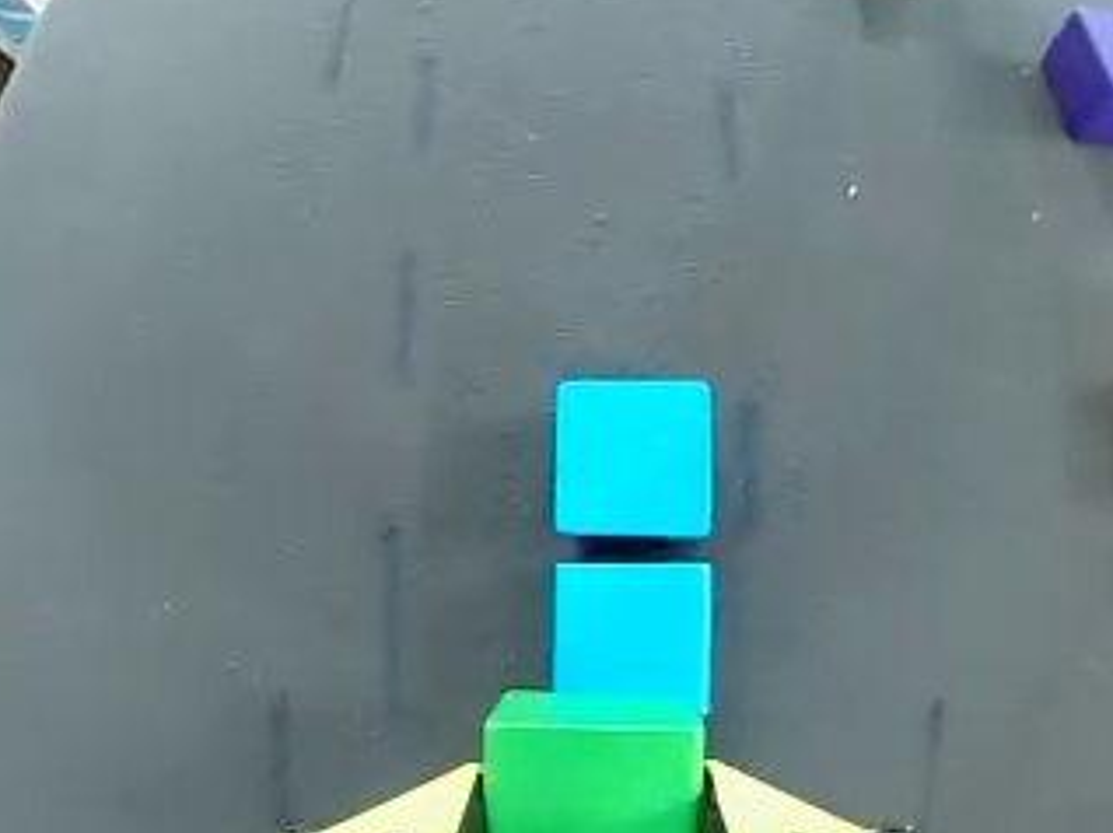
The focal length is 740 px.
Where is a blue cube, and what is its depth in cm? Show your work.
Pixel: (631, 435)
Endpoints: (558, 458), (712, 458)
Apparent size = 712 - 558 = 154 px
Actual size: about 3.0 cm
Distance = focal length * actual size / apparent size = 740 * 3.0 / 154 = 14.4 cm
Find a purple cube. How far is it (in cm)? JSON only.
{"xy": [1111, 75], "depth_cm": 13.7}
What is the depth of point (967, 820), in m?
0.154
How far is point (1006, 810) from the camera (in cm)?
15.3
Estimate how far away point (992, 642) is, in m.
0.158
